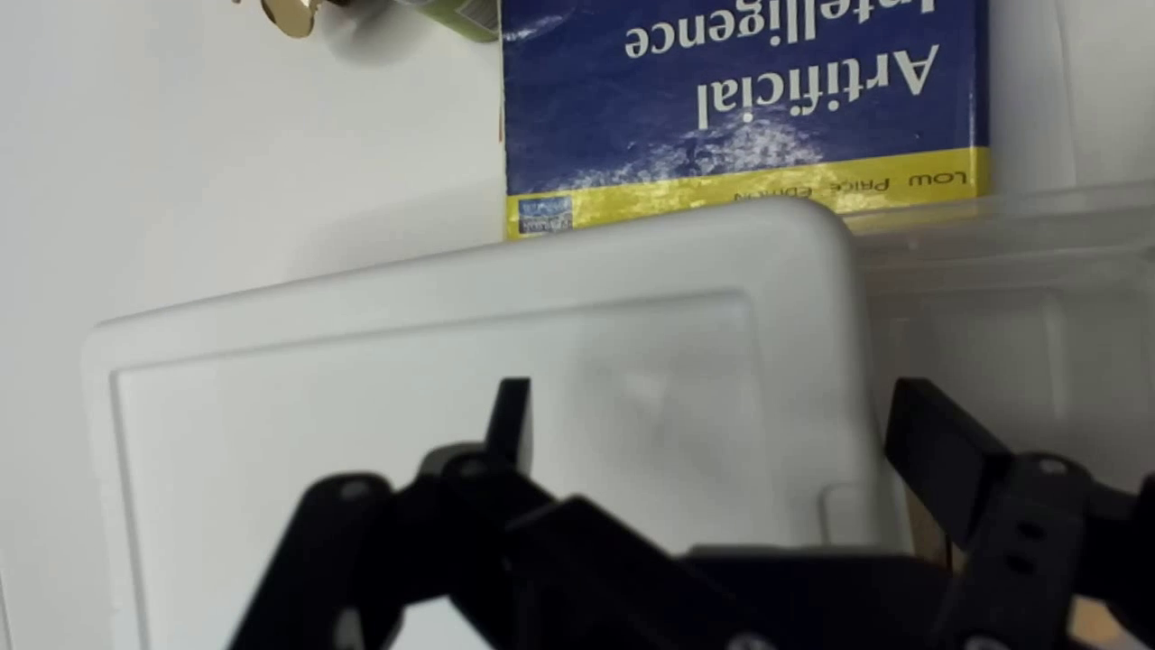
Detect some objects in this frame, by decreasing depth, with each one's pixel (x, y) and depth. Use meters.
blue yellow book: [614, 110], 0.261 m
clear plastic container: [1036, 313], 0.242 m
white plastic lid: [701, 376], 0.175 m

